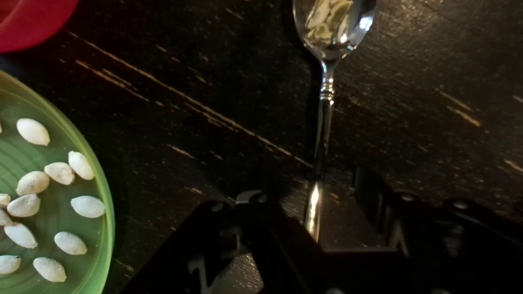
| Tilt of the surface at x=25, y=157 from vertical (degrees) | 88 |
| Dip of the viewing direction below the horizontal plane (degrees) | 81 |
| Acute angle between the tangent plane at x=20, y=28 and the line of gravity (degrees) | 15 |
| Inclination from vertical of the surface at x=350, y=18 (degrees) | 89 |
